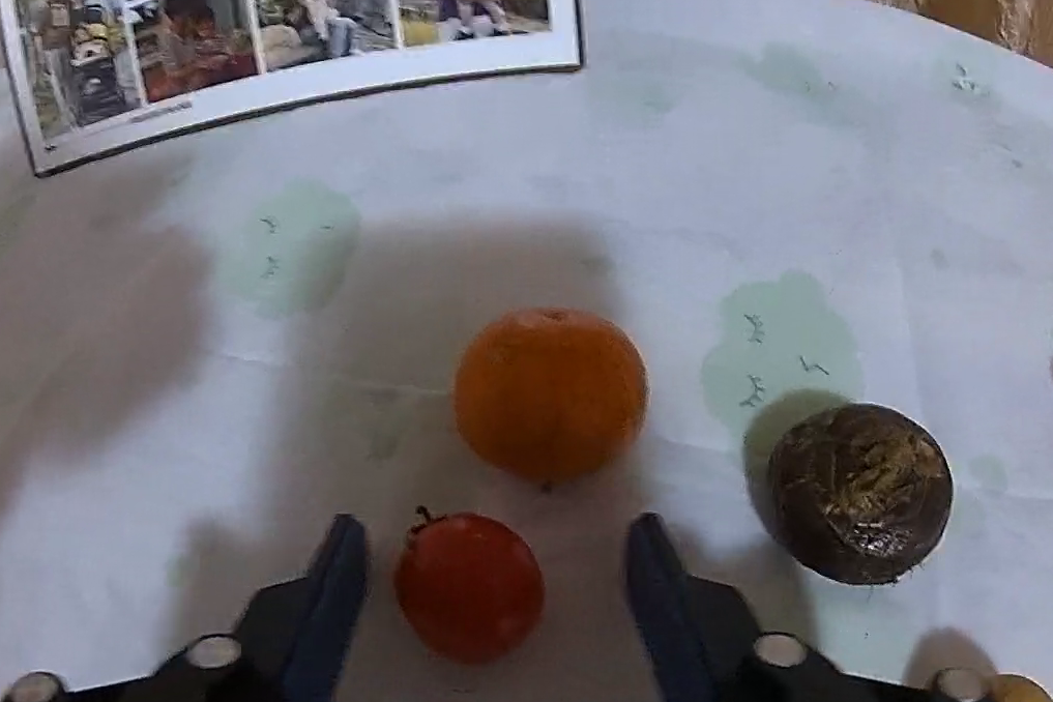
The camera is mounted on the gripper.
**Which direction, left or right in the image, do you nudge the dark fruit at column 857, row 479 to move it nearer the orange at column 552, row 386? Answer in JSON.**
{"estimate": "left"}

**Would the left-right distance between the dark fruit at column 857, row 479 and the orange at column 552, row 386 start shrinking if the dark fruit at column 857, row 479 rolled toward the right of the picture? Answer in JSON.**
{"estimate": "no"}

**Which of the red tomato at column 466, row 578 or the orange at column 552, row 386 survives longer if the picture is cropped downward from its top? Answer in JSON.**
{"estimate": "the red tomato"}

